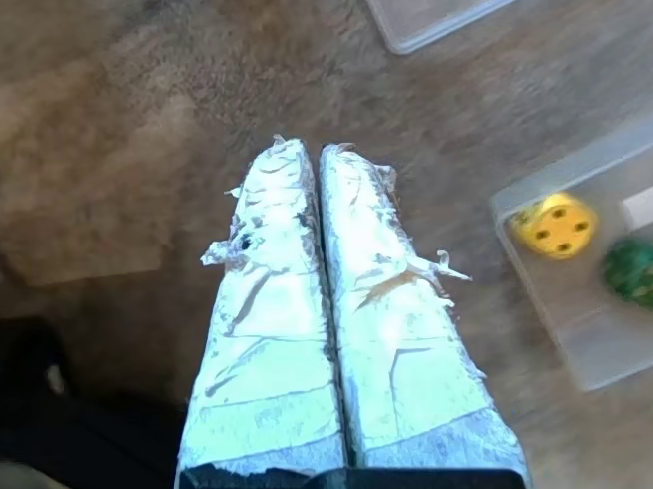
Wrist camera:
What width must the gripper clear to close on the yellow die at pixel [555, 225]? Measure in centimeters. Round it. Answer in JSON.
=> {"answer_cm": 6}
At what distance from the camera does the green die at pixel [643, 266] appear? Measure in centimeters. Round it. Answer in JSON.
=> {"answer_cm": 53}
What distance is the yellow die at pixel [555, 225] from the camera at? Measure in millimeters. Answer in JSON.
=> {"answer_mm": 526}
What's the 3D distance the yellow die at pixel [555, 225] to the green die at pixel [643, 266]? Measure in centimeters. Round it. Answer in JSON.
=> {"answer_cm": 8}
